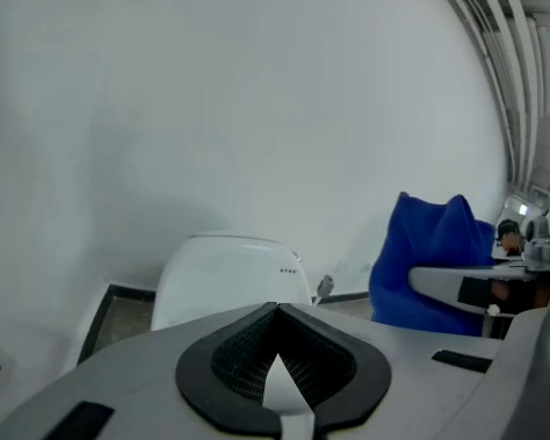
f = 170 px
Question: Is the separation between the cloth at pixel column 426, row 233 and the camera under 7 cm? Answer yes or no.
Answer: No.

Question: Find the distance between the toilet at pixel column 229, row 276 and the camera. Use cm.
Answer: 41.2 cm.

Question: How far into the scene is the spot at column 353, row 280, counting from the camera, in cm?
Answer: 116.5 cm.

